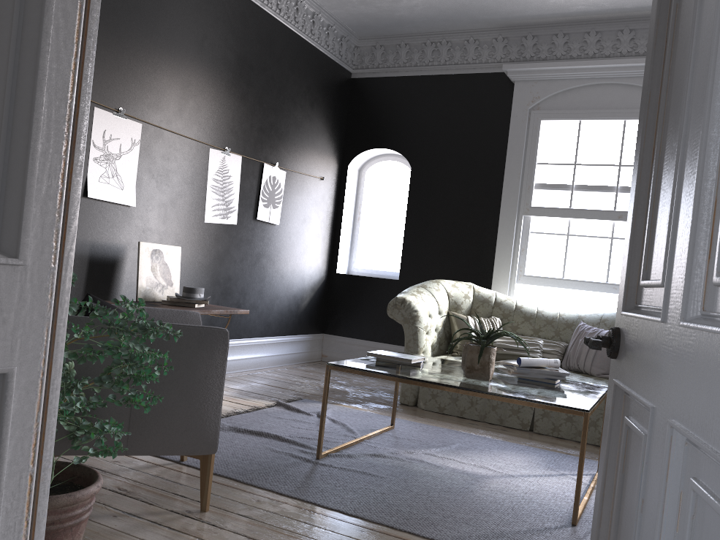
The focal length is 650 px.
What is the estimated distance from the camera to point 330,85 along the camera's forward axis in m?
7.52

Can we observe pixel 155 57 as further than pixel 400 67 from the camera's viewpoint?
No

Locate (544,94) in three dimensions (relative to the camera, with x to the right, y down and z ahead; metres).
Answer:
(1.92, -1.82, 6.76)

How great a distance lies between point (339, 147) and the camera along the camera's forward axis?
7852mm

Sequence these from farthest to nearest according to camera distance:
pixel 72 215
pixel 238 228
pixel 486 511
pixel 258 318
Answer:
pixel 258 318 > pixel 238 228 > pixel 486 511 > pixel 72 215

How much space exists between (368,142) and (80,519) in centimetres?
632

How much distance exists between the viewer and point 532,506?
3284 mm

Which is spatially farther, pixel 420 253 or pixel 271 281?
pixel 420 253

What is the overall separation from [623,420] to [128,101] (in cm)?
444

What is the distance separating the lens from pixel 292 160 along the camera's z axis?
697cm

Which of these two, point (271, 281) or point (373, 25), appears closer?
point (271, 281)

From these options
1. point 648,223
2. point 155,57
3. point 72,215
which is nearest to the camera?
point 72,215

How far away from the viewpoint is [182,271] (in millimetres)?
5603

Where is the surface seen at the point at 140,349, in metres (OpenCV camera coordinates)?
(-0.72, 0.26, 2.13)

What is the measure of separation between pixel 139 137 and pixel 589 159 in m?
4.31

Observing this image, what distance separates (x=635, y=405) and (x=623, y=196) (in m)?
5.48

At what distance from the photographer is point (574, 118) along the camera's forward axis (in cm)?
664

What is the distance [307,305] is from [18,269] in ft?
21.5

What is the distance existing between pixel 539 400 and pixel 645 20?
15.9ft

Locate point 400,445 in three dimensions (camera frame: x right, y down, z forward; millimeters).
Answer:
(268, 1150, 4225)

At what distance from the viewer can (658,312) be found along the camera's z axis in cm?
129

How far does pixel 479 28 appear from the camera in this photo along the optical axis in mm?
7128

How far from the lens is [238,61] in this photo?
6.02 meters
